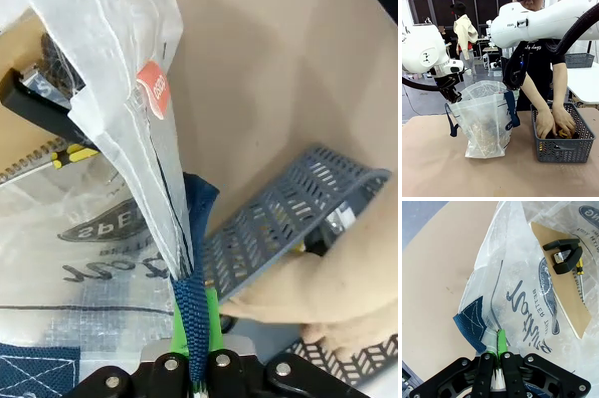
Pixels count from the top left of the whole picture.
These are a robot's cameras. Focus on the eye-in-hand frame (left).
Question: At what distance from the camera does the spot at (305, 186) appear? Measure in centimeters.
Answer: 31.5 centimeters or so.

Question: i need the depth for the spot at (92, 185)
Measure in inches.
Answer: About 11.4 inches.

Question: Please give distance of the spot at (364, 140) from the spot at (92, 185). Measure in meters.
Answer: Roughly 0.281 meters in a straight line.

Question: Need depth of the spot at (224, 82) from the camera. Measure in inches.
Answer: The spot at (224, 82) sits about 13.2 inches away.

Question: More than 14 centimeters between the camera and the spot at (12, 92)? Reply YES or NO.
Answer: YES

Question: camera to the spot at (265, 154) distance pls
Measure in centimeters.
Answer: Looks like 36.3 centimeters.

